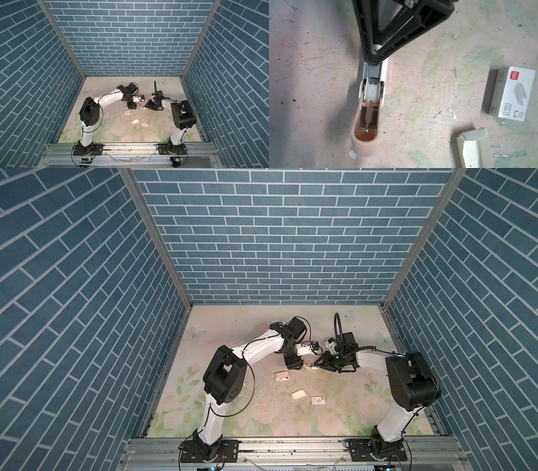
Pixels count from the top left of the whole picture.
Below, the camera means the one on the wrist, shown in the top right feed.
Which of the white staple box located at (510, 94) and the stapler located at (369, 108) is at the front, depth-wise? It's the stapler.
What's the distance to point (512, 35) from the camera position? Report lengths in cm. It's roughly 20 cm from the lens.
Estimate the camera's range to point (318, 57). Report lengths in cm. 14 cm or so.
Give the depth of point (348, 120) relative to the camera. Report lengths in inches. 6 in or so.
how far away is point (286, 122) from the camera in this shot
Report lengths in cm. 13 cm, roughly.
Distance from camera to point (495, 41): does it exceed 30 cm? Nope.
